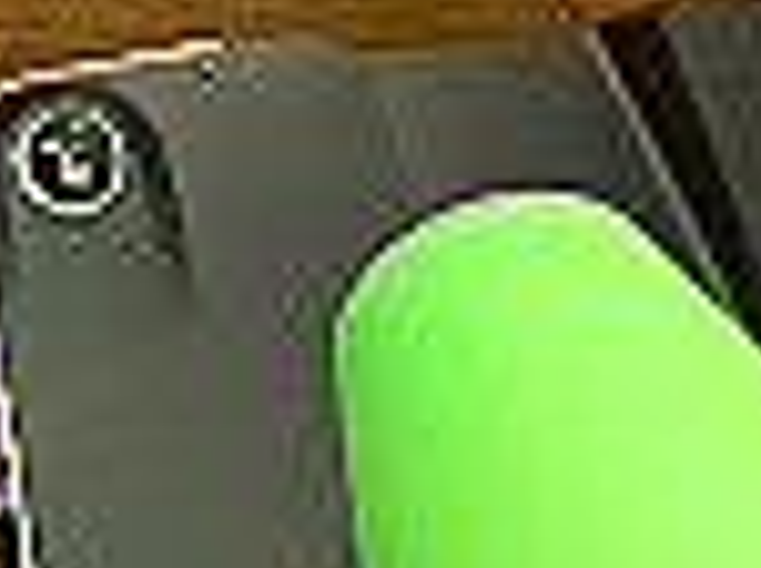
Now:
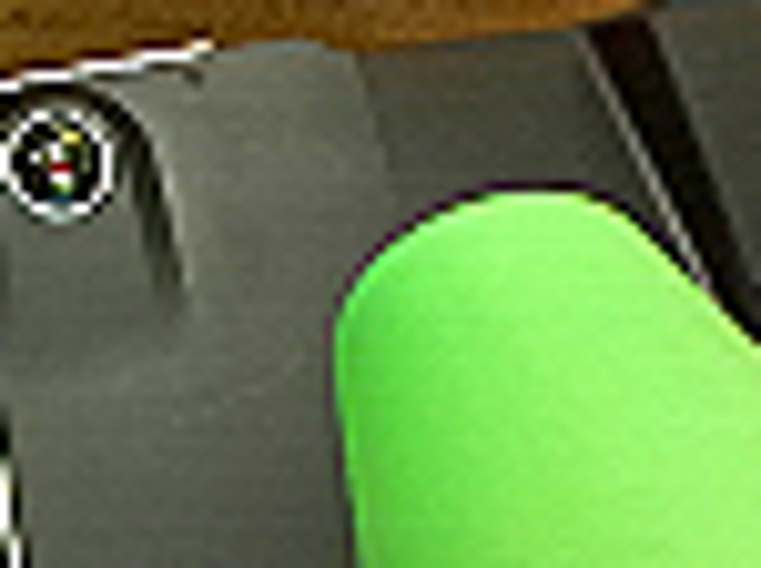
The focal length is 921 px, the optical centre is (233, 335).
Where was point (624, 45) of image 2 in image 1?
[634, 42]
